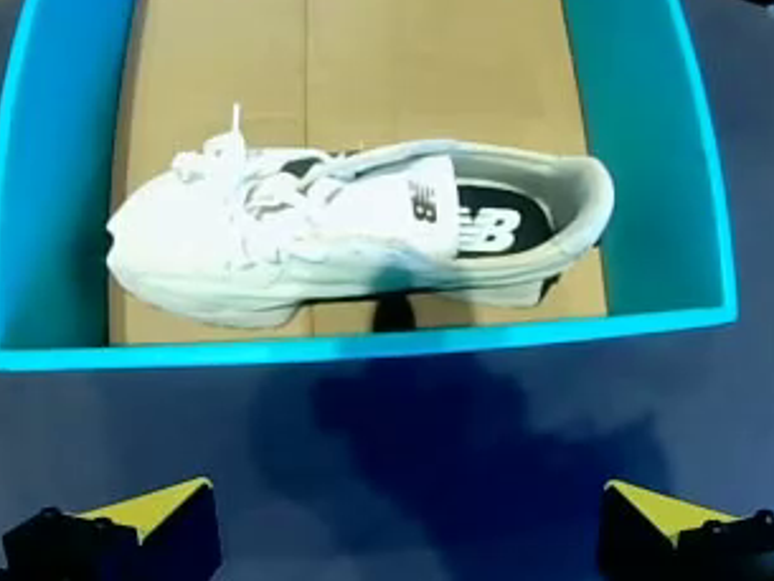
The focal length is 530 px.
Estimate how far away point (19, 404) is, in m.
0.32
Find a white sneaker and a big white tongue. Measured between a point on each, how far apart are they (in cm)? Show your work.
White sneaker: pixel (237, 237), depth: about 26.0 cm
Big white tongue: pixel (407, 204), depth: about 25.6 cm
Difference across the image: about 8.8 cm
Depth difference = 26.0 - 25.6 = 0.4 cm
Distance = sqrt(difference across the image^2 + depth difference^2) = sqrt(8.8^2 + 0.4^2) = 8.8 cm
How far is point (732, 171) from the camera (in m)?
0.41
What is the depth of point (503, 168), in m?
0.29
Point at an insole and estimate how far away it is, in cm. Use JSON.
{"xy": [503, 219], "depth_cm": 32.3}
